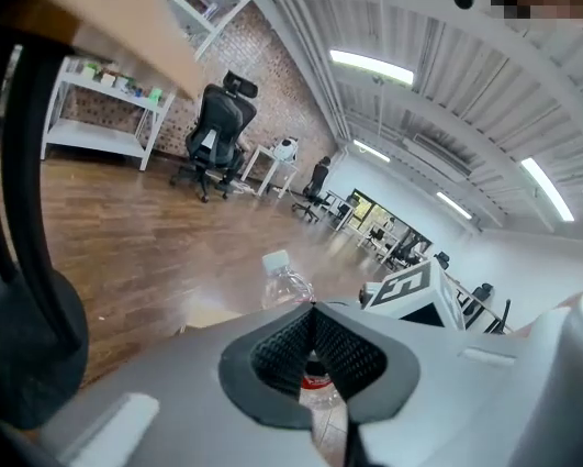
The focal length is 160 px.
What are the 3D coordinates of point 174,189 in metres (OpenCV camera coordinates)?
(-1.111, -0.394, 1.389)

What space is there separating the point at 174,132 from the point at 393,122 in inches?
165.34

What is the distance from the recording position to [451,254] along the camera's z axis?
144.39 inches

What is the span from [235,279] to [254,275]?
0.150 m

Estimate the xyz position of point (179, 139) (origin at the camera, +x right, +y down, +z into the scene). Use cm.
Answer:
(-151.9, -121.8, 183.3)

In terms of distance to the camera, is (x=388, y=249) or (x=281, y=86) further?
(x=388, y=249)

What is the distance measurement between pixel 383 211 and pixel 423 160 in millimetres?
1904

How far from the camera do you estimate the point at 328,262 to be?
1.996 m

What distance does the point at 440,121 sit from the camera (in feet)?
5.457

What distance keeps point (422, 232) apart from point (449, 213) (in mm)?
1030

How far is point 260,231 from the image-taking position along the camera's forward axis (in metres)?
1.707

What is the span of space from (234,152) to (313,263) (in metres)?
1.456

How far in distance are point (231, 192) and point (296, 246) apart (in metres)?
1.167

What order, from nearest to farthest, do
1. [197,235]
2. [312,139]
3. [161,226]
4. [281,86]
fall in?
[161,226]
[197,235]
[281,86]
[312,139]

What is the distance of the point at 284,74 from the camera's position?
2176 millimetres

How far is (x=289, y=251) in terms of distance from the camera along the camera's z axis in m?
1.677

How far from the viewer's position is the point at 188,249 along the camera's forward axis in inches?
36.63

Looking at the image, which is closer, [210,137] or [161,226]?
[161,226]

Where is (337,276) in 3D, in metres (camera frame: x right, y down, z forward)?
(0.502, 0.480, 1.770)

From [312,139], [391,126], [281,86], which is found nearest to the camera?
[281,86]

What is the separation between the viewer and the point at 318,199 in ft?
10.599

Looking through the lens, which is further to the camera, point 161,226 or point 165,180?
point 165,180

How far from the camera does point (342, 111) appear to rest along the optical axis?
3.302 meters
